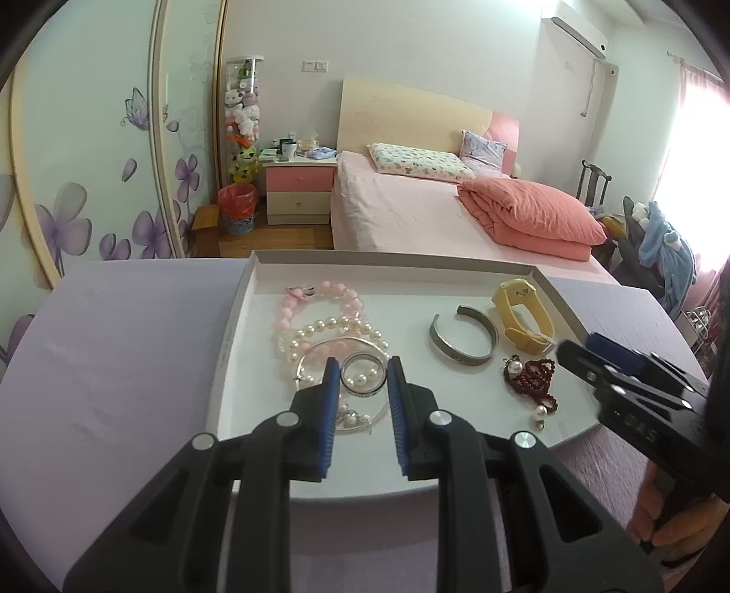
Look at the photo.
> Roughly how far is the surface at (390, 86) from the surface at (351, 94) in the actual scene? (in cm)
Around 28.2 cm
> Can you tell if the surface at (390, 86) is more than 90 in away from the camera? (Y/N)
N
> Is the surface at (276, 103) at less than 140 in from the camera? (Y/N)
Y
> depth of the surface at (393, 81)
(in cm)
Around 156.2 cm
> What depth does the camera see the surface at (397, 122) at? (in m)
Around 1.719 m
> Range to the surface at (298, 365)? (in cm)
Around 18.9 cm
